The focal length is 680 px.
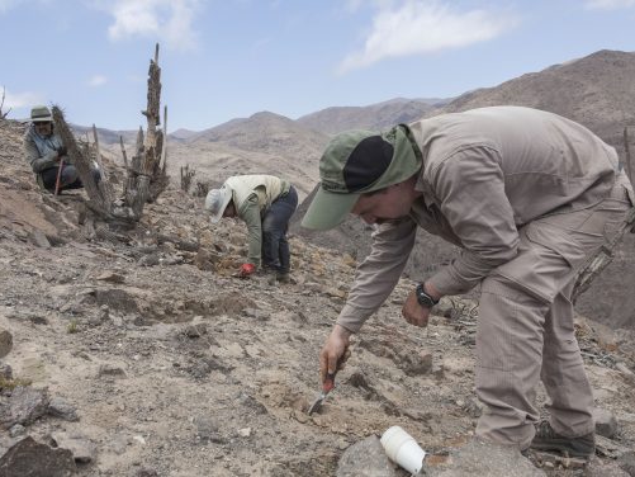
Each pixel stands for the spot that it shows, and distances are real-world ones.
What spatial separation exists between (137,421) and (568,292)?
5.43 feet

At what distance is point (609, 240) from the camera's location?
245cm

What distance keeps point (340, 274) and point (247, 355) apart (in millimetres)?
4293

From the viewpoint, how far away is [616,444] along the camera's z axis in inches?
125

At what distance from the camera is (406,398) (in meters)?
3.63

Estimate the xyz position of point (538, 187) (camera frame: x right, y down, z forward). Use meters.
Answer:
(0.74, -0.17, 2.28)

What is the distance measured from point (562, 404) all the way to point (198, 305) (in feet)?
7.25

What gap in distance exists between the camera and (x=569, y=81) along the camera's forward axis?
20.9 meters

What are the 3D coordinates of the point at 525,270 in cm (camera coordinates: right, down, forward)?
(66, 10, 215)

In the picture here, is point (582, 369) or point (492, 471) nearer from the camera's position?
point (492, 471)

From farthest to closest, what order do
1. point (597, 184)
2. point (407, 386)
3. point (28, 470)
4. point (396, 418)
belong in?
point (407, 386) > point (396, 418) > point (597, 184) > point (28, 470)

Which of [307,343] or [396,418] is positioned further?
[307,343]

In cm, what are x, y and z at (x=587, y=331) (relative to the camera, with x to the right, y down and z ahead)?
(297, 103, 750)

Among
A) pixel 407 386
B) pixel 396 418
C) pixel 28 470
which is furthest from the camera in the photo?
pixel 407 386

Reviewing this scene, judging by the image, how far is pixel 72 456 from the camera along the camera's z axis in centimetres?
209

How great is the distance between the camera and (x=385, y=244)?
258 cm

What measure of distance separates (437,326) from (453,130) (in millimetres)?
3958

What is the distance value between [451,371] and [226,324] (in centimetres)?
153

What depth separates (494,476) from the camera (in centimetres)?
201

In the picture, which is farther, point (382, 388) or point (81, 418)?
point (382, 388)

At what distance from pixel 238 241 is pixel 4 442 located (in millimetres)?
6031

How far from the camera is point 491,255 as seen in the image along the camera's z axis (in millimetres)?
2128

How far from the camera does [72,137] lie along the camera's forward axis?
242 inches
